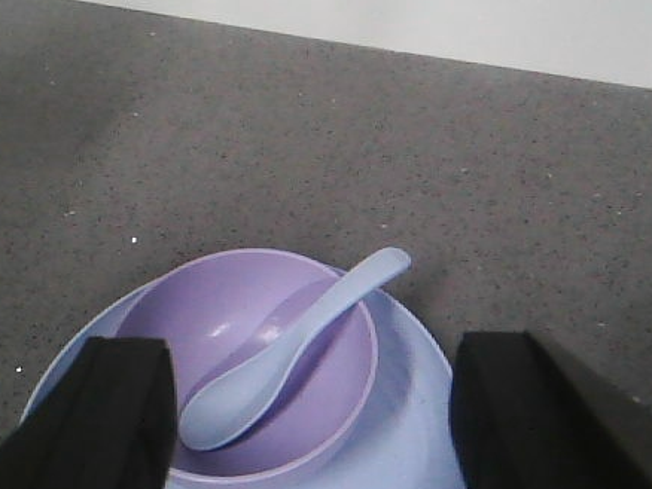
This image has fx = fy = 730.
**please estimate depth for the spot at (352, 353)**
0.395 meters.

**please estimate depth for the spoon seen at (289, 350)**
0.389 meters.

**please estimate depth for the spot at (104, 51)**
0.676 meters.

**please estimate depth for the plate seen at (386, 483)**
0.374 meters.

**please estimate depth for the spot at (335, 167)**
0.550 meters.

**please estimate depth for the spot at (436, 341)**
0.439 meters.

